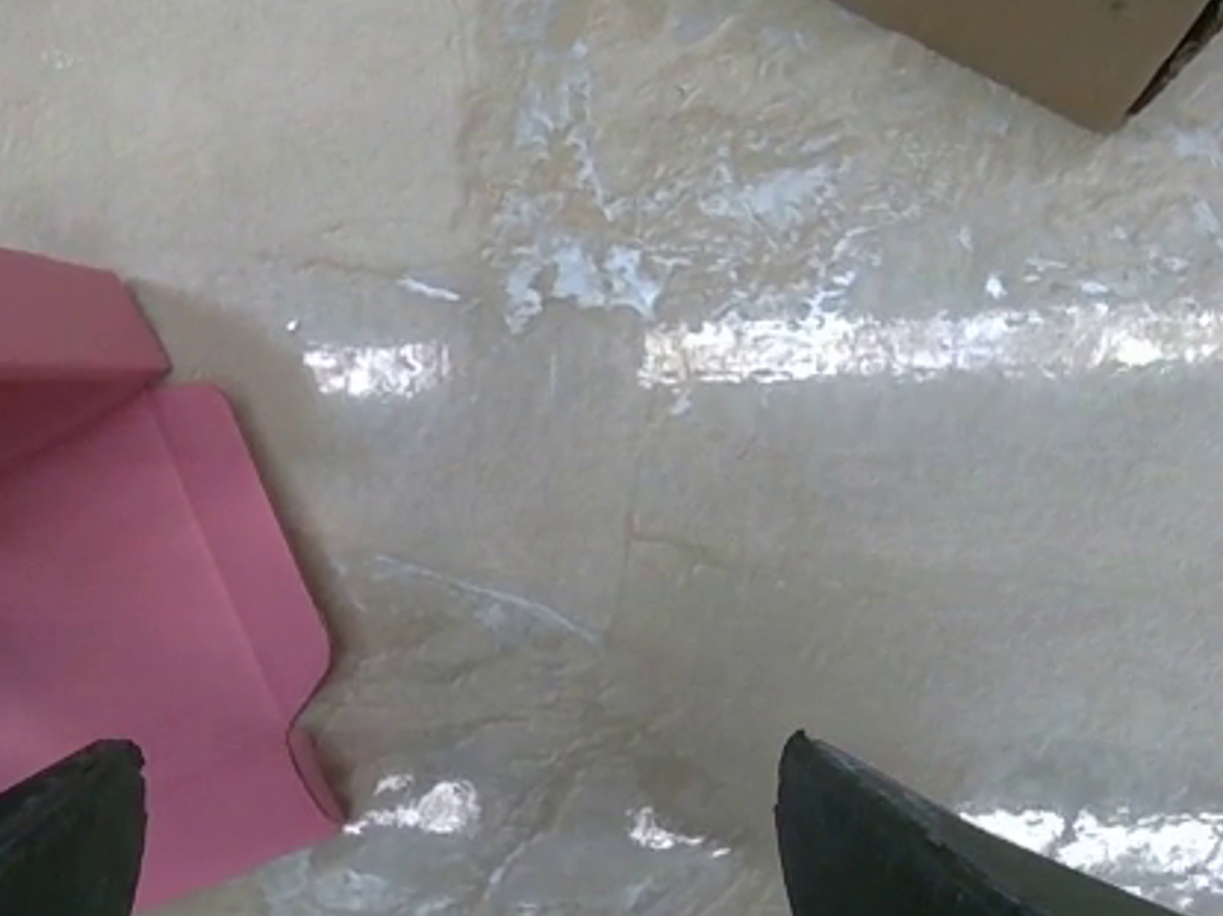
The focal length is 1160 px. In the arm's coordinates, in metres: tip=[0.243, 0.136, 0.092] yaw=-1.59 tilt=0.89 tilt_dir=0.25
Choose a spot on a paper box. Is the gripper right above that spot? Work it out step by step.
Paper box: pixel (1080, 1)
Going straight down, the gripper lands at: (589, 700)
Gap right in the picture ≈ 0.078 m
Gap up in the picture ≈ 0.104 m
Picture right, in the arm's axes = (cos(yaw), sin(yaw)) = (cos(-1.59), sin(-1.59)) = (-0.019, -1.000)
Picture up, in the arm's axes = (-sin(yaw), cos(yaw)) = (1.000, -0.019)
Move = gap right * picture right + gap up * picture up = 0.078 * (-0.019, -1.000) + 0.104 * (1.000, -0.019) = (0.103, -0.080) m
New position = tip + move = (0.243, 0.136) + (0.103, -0.080) = (0.346, 0.056) m
Distance to move = sqrt(0.103^2 + (-0.080)^2) = 0.130 m
Lined up (within 0.02 m)? 0.130 >= 0.02, so no
